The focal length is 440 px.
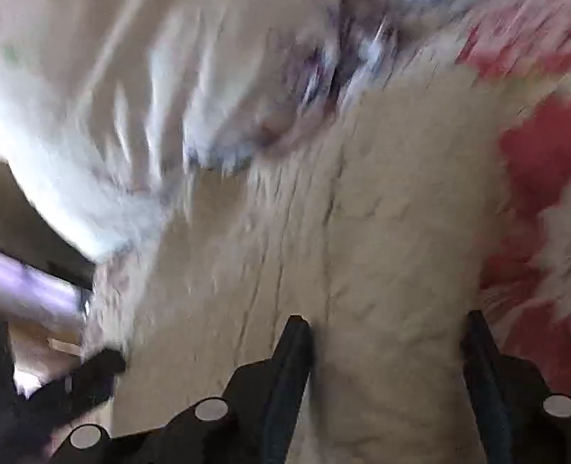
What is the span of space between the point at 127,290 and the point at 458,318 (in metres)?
0.47

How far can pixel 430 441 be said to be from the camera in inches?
3.65

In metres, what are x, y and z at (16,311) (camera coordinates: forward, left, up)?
(2.080, 1.535, -0.442)

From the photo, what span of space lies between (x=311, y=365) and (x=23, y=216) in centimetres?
93.0

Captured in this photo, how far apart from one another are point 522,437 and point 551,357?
5.2 centimetres

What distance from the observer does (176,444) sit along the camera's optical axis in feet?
0.23

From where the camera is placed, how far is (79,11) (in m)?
0.23

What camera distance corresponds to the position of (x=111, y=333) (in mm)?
510

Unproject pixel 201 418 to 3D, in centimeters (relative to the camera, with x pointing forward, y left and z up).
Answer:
(7.9, 1.8, -3.6)

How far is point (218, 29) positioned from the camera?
0.753ft

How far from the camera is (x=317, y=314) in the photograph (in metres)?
0.13

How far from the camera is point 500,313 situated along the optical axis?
124mm

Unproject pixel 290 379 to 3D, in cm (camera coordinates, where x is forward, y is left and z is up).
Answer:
(9.9, 0.0, -3.4)

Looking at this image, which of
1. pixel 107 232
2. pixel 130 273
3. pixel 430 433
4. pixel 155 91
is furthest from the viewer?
pixel 130 273

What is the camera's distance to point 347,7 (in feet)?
0.75

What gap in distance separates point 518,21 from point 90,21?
0.818 feet

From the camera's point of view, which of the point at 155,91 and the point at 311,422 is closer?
the point at 311,422

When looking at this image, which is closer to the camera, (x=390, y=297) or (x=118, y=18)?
(x=390, y=297)

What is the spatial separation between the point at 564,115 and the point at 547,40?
0.04 metres

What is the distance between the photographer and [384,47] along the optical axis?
0.695 feet

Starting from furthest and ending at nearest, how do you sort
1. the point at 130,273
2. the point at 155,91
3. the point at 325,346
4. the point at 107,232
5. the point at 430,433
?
1. the point at 130,273
2. the point at 107,232
3. the point at 155,91
4. the point at 325,346
5. the point at 430,433

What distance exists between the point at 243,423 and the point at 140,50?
24.6cm

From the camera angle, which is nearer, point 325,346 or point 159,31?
point 325,346
